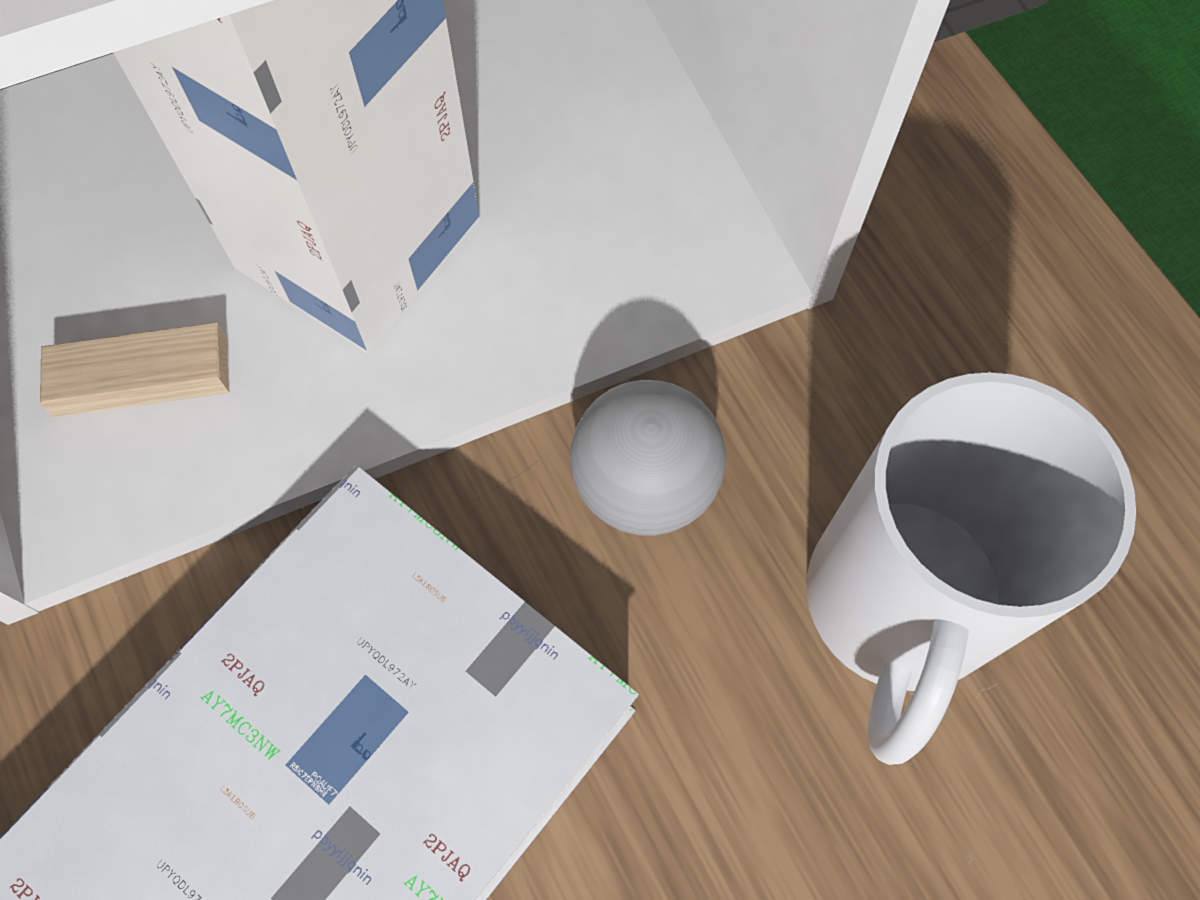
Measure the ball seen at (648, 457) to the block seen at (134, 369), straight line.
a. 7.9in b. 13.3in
a.
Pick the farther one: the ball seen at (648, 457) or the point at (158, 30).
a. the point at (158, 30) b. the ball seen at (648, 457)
b.
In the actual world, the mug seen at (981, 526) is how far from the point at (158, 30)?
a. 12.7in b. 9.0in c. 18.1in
a.
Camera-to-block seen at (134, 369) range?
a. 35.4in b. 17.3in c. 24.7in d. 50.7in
b.
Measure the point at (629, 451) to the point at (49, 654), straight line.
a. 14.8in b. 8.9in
b.
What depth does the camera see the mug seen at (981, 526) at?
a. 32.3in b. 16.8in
b.
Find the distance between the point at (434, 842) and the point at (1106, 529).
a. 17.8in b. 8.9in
b.
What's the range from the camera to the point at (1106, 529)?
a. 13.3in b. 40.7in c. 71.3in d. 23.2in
a.
